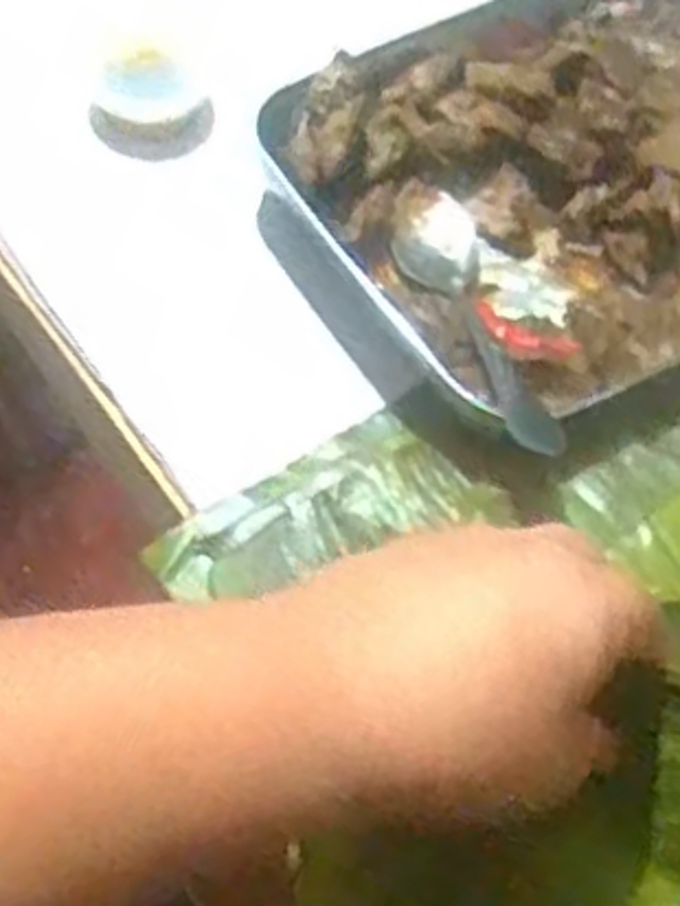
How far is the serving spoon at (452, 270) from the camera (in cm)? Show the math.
Edges: (419, 194), (528, 451)
True size across the line of sight ≈ 10.9 cm
Size in the image = √((528 - 419)² + (451 - 194)²) = 279 px
Focal length ≈ 1310 px
Distance = focal length · true size / size in the image = 1310 · 10.9 / 279 = 51.2 cm
